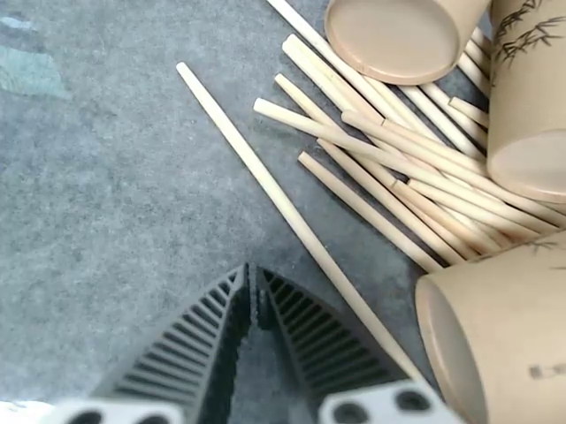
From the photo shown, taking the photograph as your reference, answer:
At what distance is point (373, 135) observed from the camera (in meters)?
0.17

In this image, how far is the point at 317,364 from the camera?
0.08 m

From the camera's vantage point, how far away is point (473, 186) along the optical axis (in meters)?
0.17

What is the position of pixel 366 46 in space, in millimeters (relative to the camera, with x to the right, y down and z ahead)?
(35, -68, 164)

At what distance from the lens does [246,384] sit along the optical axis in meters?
0.14

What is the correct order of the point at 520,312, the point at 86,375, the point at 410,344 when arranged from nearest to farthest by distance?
the point at 520,312
the point at 86,375
the point at 410,344

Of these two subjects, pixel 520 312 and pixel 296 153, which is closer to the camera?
pixel 520 312

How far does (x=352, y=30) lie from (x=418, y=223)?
0.08m

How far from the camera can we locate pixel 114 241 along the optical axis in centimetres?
14.7

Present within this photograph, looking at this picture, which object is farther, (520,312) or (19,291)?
(19,291)

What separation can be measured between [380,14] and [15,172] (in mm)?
145

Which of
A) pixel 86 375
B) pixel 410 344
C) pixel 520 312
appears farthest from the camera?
pixel 410 344

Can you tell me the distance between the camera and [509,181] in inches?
6.32

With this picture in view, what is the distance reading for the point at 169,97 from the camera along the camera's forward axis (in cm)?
16.5

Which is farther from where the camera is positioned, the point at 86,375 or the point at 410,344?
the point at 410,344

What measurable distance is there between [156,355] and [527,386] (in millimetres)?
91

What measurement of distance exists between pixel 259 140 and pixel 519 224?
116mm

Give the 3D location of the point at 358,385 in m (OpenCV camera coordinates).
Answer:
(0.015, 0.033, 0.076)

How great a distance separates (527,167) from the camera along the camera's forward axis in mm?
149

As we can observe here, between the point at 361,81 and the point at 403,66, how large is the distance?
0.068 ft

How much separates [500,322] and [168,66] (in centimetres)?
15.2

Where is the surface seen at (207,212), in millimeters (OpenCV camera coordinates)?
(-29, 0, 156)

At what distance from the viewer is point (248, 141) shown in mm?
167
